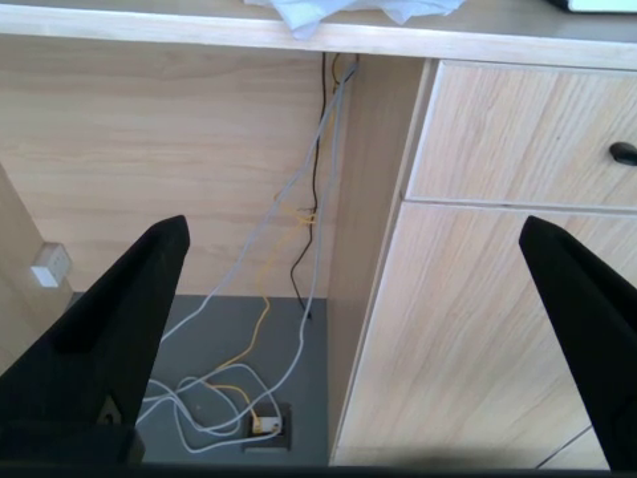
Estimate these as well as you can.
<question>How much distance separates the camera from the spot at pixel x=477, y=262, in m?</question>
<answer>0.44 m</answer>
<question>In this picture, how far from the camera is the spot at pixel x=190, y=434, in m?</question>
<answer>1.03 m</answer>
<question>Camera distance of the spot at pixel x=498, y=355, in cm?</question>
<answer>57 cm</answer>
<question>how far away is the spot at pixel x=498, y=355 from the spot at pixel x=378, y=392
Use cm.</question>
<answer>18 cm</answer>
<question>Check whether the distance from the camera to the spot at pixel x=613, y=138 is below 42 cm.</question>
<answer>Yes</answer>
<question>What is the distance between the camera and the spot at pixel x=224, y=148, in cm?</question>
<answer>93 cm</answer>
